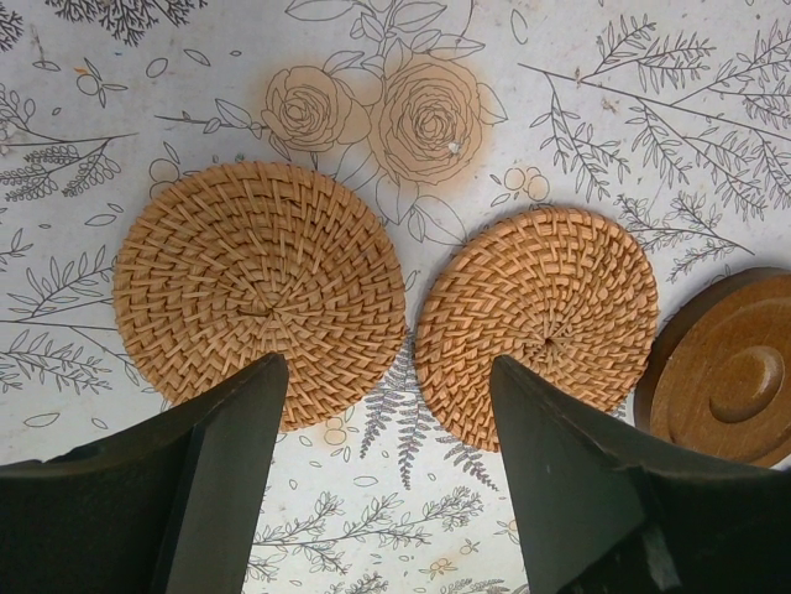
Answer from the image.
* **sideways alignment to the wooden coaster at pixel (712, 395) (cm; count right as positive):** +15.1
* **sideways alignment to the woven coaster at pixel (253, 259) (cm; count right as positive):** -4.4
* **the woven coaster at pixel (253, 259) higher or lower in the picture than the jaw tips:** higher
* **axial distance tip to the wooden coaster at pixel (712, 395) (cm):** 2.8
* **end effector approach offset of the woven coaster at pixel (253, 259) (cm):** 3.2
